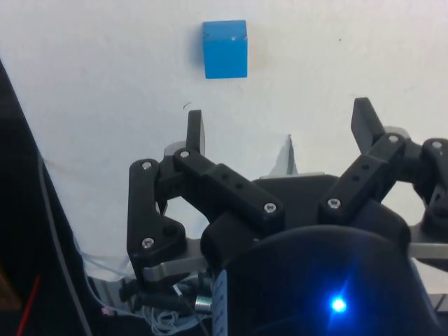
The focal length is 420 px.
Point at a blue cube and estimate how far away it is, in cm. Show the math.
Pixel: (225, 49)
Edge pixels: (223, 21), (226, 78)
Apparent size = √((226 − 223)² + (78 − 21)²) = 57 px
Actual size ≈ 6.5 cm
Depth = focal length × actual size / apparent size = 420 × 6.5 / 57 = 47.9 cm
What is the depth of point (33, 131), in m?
0.62
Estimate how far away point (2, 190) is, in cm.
139.7
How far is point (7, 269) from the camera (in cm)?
126.6
